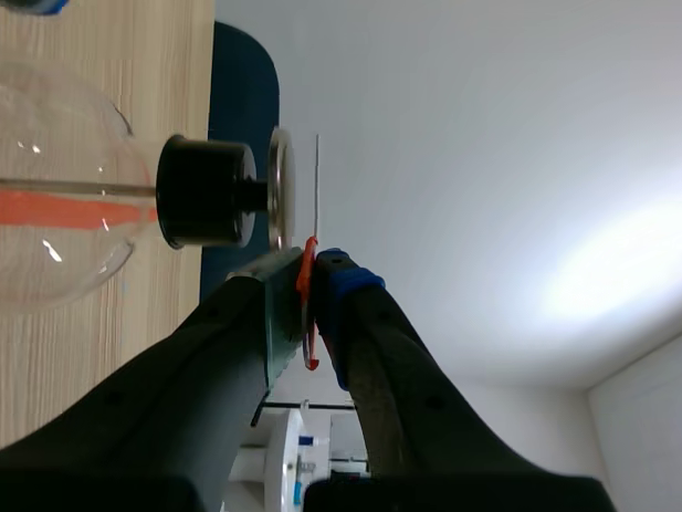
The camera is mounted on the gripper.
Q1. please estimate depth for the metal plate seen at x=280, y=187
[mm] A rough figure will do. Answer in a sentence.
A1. The z-distance from the camera to the metal plate seen at x=280, y=187 is 137 millimeters.

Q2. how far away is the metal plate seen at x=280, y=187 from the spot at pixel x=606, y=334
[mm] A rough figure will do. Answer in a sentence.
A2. The actual distance between the spot at pixel x=606, y=334 and the metal plate seen at x=280, y=187 is close to 2375 millimeters.

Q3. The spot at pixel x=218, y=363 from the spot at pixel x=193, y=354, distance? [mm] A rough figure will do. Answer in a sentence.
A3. From the spot at pixel x=218, y=363 to the spot at pixel x=193, y=354 it is 5 millimeters.

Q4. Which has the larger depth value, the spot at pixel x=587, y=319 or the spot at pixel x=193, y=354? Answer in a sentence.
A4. When the spot at pixel x=587, y=319 and the spot at pixel x=193, y=354 are compared by camera distance, the farther is the spot at pixel x=587, y=319.

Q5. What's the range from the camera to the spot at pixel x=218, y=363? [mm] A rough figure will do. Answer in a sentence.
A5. The distance from the camera to the spot at pixel x=218, y=363 is 79 millimeters.

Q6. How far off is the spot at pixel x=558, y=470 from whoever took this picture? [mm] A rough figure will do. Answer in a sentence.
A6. In camera coordinates, the spot at pixel x=558, y=470 has a depth of 2455 millimeters.

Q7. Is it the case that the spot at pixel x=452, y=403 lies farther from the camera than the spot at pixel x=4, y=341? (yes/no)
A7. no

